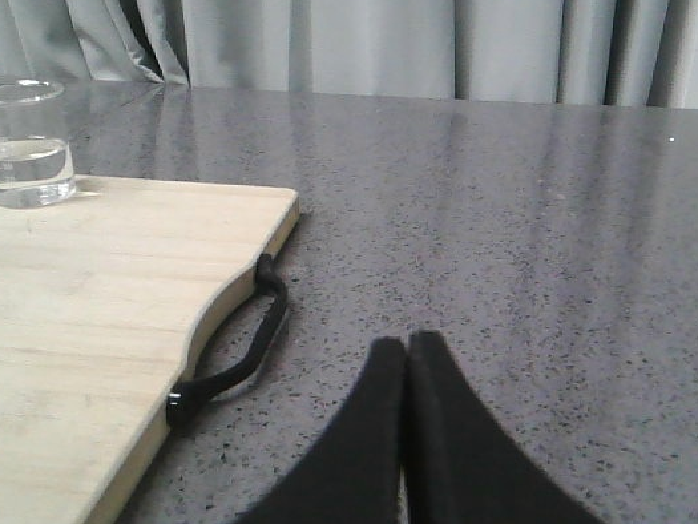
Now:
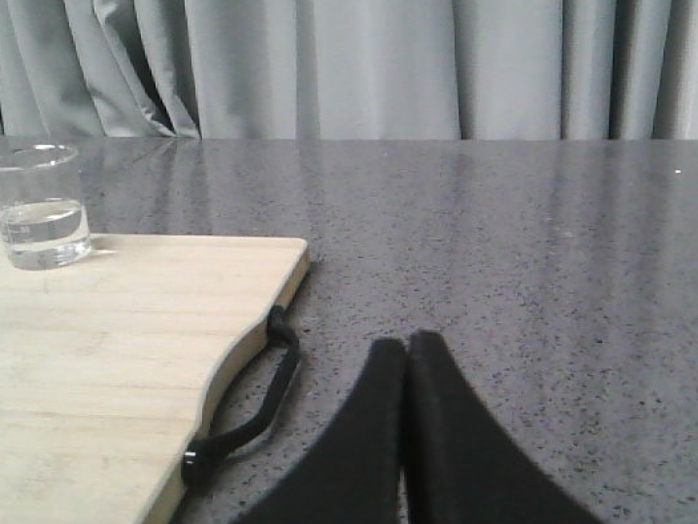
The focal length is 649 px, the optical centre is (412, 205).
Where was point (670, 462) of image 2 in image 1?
[655, 420]
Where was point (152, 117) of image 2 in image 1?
[140, 62]
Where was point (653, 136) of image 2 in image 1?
[649, 103]
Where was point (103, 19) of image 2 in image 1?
out of view
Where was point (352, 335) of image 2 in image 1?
[341, 287]
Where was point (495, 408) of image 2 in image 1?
[483, 363]
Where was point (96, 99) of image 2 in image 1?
[82, 40]
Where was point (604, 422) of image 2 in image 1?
[590, 379]
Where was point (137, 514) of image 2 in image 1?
[119, 451]
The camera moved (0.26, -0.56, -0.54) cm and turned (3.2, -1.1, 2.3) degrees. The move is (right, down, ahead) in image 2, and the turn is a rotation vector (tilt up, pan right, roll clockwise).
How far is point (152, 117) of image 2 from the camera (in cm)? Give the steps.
In image 1: (140, 62)
Lens distortion: small
With the camera's turn undone = (140, 62) rotated by (-3.2, 1.1, -2.3) degrees = (153, 111)
Parallax in y = 111 − 117 = -6 px, too small to triangulate
Depth ≈ 73.2 cm
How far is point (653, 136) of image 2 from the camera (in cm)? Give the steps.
In image 1: (649, 103)
Lens distortion: small
With the camera's turn undone = (649, 103) rotated by (-3.2, 1.1, -2.3) degrees = (658, 130)
Parallax in y = 130 − 136 = -6 px, too small to triangulate
Depth ≈ 72.9 cm
